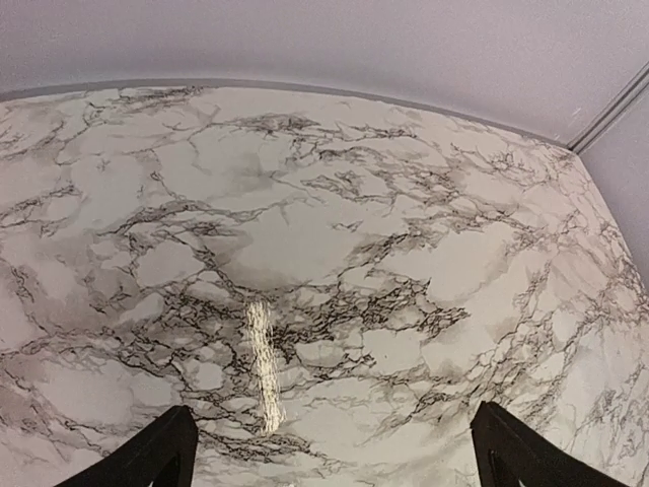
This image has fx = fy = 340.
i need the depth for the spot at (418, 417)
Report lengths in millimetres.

263

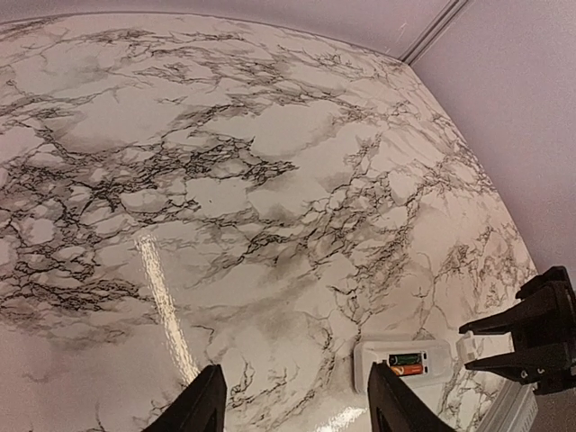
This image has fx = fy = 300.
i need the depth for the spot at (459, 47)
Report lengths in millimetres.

641

